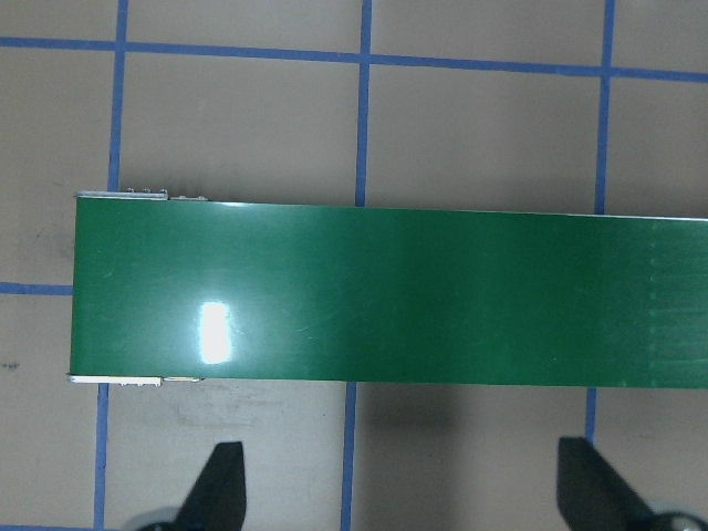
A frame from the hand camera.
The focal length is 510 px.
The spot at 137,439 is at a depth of 49.9 centimetres.
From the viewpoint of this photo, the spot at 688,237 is 44.8 centimetres away.
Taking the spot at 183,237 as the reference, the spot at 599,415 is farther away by 8.1 centimetres.
